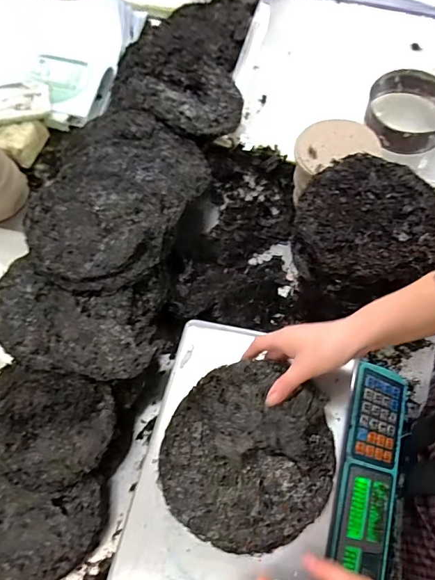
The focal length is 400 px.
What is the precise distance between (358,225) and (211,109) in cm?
46.6

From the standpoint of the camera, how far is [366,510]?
17.70 inches

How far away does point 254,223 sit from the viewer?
803 millimetres

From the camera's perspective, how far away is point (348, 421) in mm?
464

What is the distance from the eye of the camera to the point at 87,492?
596mm

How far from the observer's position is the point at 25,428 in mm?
626

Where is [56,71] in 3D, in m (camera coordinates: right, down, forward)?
(-0.312, -0.429, 0.989)

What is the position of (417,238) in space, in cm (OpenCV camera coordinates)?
(27.2, -6.6, 52.2)

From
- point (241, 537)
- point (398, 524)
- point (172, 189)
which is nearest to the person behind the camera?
point (241, 537)

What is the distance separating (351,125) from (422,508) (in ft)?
2.078

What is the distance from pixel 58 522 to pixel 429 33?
50.60 inches

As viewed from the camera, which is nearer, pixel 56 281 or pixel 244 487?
pixel 244 487

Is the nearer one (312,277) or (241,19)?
(312,277)

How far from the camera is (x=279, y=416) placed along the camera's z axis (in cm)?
42.9

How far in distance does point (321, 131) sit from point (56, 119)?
549 mm

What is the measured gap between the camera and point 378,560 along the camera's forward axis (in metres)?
0.425

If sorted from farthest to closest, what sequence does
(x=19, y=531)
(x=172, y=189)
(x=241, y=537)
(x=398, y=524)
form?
(x=172, y=189) → (x=19, y=531) → (x=398, y=524) → (x=241, y=537)

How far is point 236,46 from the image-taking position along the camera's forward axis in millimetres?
1029

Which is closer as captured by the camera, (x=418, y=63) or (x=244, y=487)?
(x=244, y=487)

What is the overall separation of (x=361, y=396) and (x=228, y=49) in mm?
858

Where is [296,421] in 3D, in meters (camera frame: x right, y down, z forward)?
(0.089, 0.148, 0.422)

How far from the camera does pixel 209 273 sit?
725mm

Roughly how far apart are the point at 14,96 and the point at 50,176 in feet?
0.538
